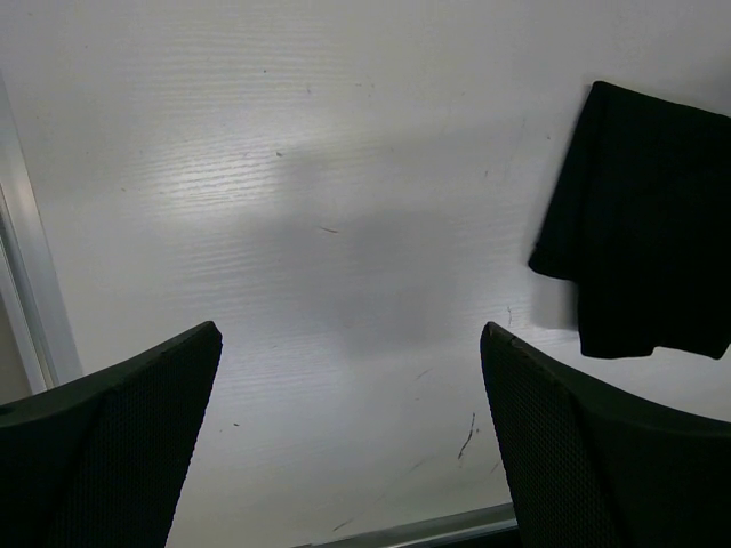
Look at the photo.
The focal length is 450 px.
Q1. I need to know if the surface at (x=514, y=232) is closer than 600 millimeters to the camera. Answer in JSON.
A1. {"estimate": true}

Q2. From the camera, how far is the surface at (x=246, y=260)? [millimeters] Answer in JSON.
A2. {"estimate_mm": 295}

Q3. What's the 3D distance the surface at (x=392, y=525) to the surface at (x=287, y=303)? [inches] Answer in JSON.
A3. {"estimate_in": 8.0}

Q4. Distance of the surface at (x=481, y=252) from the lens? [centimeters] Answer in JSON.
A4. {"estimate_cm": 31.8}

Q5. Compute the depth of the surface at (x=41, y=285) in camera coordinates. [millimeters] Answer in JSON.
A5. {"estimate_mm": 279}

